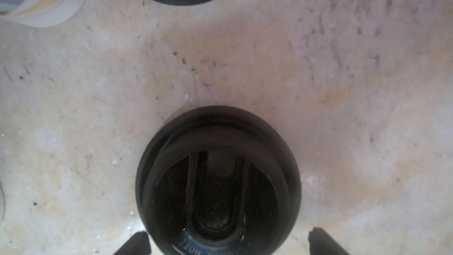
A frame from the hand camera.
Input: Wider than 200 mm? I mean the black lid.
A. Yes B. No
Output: B. No
